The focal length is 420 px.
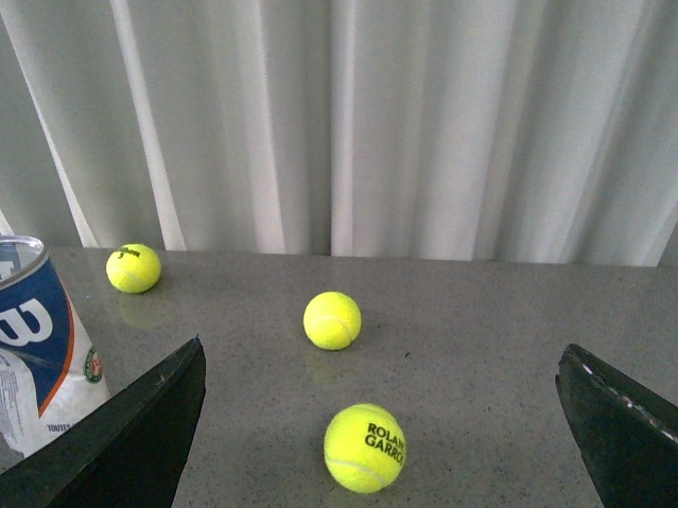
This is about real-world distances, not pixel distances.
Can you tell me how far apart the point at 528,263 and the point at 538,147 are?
183mm

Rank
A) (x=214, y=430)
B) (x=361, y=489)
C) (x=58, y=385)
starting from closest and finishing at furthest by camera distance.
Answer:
(x=58, y=385) → (x=361, y=489) → (x=214, y=430)

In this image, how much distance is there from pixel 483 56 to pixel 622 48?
168 millimetres

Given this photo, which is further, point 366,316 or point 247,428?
point 366,316

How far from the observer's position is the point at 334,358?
1.604ft

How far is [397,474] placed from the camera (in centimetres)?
33.3

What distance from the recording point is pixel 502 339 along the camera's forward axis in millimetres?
520

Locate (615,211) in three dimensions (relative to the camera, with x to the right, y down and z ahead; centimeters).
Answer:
(45.2, -6.9, 68.2)

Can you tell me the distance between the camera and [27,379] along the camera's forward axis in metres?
0.27

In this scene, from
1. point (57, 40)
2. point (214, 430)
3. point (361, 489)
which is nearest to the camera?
point (361, 489)

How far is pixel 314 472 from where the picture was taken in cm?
36.5

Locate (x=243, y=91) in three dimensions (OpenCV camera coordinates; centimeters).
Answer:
(-13.2, -22.5, 58.6)

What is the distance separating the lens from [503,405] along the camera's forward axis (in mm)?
431

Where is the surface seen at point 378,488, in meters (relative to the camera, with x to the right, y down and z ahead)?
(0.031, 0.185, 0.329)

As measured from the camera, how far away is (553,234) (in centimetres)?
66.9

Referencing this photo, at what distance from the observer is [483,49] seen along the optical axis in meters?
0.53

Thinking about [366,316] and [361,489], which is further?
[366,316]

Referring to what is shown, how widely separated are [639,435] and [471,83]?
556 mm

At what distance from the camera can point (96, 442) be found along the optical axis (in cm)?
6.6

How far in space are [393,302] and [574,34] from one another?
420 millimetres

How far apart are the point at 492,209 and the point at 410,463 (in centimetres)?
44.6
